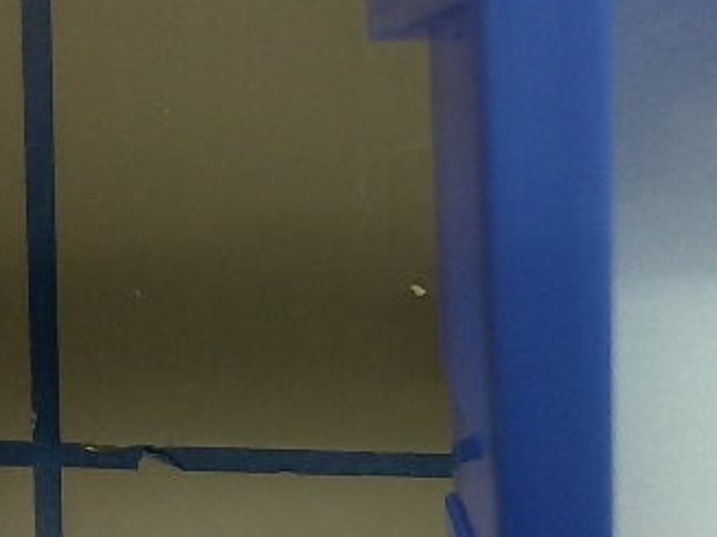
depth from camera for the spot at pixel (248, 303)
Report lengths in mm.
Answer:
390 mm
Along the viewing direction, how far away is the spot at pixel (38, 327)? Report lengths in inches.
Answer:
15.6 in
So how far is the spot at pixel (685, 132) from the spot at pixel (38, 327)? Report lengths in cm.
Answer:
26.1 cm
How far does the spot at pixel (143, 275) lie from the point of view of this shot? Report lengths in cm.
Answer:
39.0 cm
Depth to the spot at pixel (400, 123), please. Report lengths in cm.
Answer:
37.6 cm
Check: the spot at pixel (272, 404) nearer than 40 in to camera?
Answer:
yes
